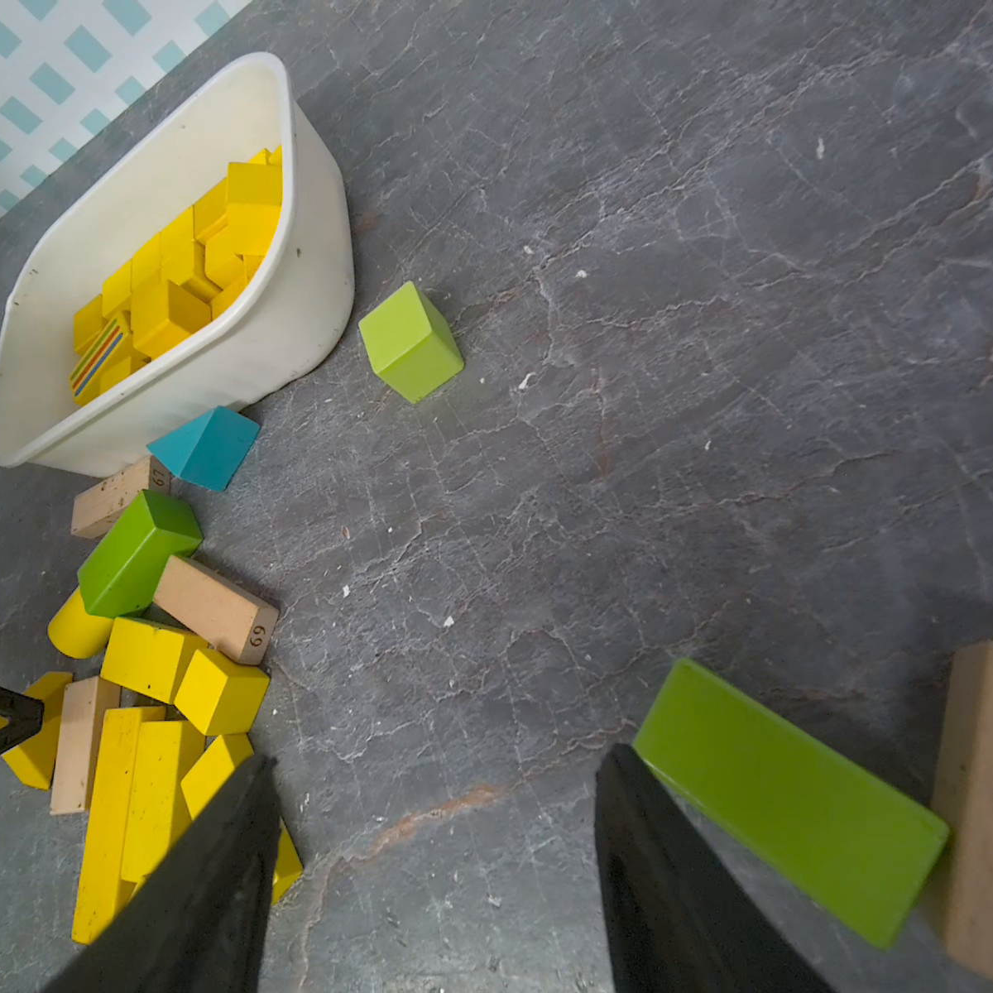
The separation between the fingertips and the white tub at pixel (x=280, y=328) measures 0.211 m.
The separation between the fingertips and the green brick at pixel (x=826, y=822) measures 0.095 m.
For the fingertips to be even with the green cube at pixel (x=412, y=349), the arm must advance 0.161 m.
With respect to the gripper tips, the lateral displacement of the green cube at pixel (x=412, y=349) is 0.009 m left.
